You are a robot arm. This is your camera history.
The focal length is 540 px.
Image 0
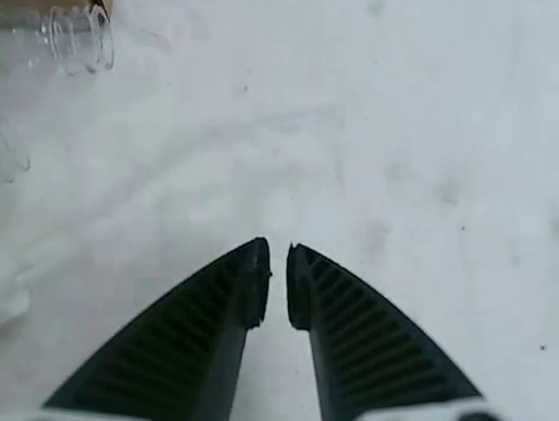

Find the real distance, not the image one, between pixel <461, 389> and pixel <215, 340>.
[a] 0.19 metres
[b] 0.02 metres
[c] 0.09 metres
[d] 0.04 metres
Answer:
d
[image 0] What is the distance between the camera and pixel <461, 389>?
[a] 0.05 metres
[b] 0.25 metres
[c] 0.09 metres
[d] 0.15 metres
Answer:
c
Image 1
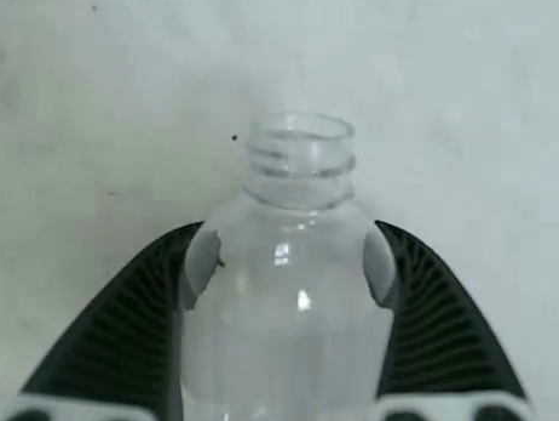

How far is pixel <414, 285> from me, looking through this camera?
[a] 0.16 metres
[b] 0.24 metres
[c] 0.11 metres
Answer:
c
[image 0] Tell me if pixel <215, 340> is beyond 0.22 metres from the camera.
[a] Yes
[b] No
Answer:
b
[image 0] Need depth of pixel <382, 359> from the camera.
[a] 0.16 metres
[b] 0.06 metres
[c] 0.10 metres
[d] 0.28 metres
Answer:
c
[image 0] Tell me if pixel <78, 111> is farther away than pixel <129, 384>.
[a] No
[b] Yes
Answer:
b
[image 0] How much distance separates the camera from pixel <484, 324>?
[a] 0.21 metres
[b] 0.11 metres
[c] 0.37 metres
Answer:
a
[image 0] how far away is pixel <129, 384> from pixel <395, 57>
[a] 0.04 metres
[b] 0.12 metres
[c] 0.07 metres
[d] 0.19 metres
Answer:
d
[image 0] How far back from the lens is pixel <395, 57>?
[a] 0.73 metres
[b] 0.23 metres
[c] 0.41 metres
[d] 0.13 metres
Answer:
b
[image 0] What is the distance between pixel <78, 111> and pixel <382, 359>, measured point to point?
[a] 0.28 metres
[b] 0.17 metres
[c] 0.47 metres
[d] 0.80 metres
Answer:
b
